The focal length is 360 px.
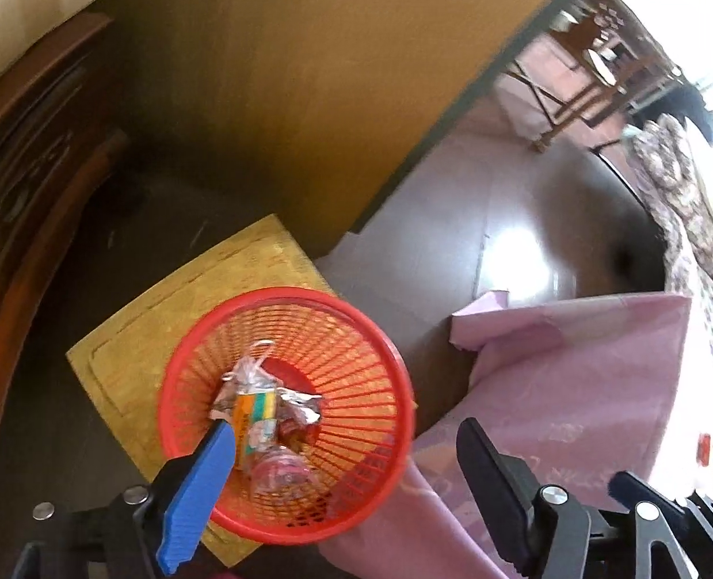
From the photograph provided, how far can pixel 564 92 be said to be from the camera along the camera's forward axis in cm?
157.4

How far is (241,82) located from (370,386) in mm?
396

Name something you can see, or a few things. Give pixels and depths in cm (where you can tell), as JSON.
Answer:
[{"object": "orange striped carton", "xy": [254, 421], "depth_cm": 33.4}, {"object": "red mesh basket", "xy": [346, 331]}, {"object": "knotted clear bag", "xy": [251, 369]}, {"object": "cardboard box", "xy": [1, 15]}, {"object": "pink cloth", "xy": [605, 377], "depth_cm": 37.6}, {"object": "wooden door panel", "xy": [317, 67], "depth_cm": 33.7}]

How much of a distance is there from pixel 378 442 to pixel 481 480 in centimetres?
24.7

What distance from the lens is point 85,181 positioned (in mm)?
371

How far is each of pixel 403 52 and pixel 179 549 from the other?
392 millimetres

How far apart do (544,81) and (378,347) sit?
1.977 metres

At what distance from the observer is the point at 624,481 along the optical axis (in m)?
0.128

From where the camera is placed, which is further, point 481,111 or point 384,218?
point 481,111

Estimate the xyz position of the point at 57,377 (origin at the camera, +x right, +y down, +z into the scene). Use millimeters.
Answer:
(-539, 140, 453)

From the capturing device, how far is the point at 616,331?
45.4 cm

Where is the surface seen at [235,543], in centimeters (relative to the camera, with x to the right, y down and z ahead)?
(-15.5, 32.1, 34.8)

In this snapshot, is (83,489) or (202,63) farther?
(83,489)

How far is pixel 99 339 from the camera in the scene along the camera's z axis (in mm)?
369

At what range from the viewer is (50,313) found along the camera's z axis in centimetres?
47.5

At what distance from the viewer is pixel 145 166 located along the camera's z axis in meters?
0.587

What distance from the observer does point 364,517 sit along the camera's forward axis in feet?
0.822

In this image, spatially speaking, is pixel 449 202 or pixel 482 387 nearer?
pixel 482 387
